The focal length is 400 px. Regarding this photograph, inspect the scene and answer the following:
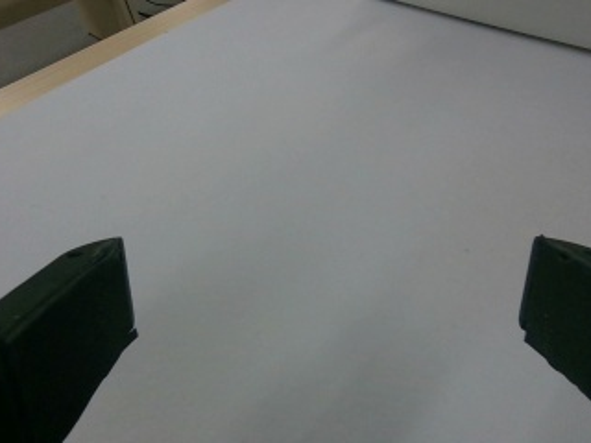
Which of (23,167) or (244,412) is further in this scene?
(23,167)

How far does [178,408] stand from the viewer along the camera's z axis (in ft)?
0.559

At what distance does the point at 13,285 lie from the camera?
215 mm

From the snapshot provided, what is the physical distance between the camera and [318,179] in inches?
9.93

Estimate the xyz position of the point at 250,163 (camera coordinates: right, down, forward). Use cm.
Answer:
(-3.0, -3.9, 26.7)

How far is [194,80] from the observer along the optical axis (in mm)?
340

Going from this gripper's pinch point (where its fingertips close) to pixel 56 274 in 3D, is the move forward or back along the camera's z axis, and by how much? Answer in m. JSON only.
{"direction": "back", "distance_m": 0.042}

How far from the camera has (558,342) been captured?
0.084m

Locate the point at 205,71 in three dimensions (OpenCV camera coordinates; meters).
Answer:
(-0.078, -0.131, 0.348)

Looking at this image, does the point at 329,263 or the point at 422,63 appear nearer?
the point at 329,263

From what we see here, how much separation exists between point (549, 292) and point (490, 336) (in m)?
0.108

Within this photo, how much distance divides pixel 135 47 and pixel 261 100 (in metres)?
0.198

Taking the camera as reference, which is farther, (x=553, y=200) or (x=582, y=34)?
(x=582, y=34)

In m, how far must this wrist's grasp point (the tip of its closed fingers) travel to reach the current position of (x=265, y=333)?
0.092

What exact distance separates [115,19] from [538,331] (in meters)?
2.031

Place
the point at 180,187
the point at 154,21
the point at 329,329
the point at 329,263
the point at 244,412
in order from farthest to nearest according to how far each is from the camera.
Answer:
the point at 154,21 > the point at 180,187 > the point at 329,263 > the point at 329,329 > the point at 244,412

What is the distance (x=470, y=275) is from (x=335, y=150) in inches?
4.65

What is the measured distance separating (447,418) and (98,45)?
0.475m

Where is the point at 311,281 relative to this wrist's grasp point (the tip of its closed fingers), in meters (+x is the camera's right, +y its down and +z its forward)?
(-0.001, 0.023, 0.092)

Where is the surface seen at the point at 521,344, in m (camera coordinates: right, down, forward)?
(0.100, 0.054, 0.177)

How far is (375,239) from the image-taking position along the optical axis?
0.721 ft

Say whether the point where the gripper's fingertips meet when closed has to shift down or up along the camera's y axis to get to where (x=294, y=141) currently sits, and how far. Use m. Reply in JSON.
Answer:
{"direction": "up", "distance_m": 0.063}

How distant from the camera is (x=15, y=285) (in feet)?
0.703

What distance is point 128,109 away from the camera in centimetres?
31.9

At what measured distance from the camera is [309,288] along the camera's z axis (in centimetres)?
20.3

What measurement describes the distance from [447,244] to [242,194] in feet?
0.403

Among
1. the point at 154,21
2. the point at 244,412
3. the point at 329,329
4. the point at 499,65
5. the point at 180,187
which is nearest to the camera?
the point at 244,412
